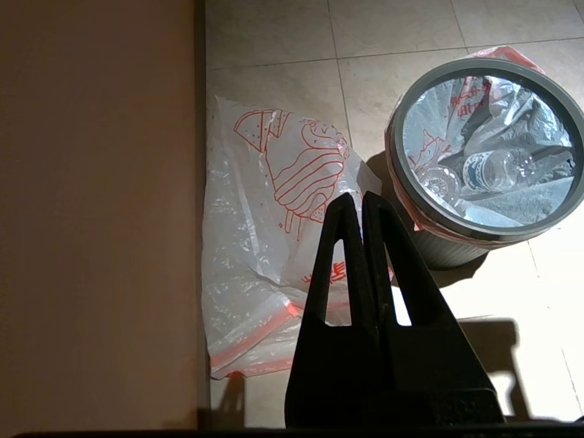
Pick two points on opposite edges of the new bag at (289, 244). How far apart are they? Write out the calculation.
Actual span ≈ 41.4 cm
Edges: (284, 369), (295, 113)
Span in the image = sqrt((295 - 284)^2 + (369 - 113)^2) = 256 px
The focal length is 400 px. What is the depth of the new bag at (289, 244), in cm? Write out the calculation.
Distance = focal length * actual span / span in the image = 400 * 41.4 / 256 = 64.7 cm
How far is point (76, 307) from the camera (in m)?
0.265
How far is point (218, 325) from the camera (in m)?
0.591
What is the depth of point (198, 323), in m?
0.561
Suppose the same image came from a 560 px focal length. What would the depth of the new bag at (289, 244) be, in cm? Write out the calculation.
Distance = focal length * actual span / span in the image = 560 * 41.4 / 256 = 90.6 cm
